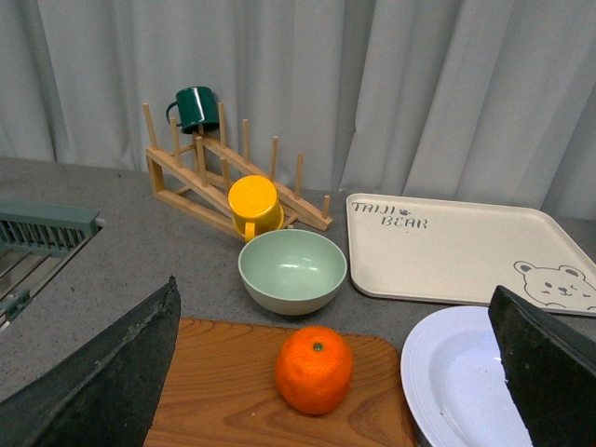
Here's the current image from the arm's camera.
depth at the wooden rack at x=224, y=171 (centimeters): 55.6
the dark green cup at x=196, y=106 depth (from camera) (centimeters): 66.7
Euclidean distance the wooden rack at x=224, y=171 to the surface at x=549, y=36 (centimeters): 54.3
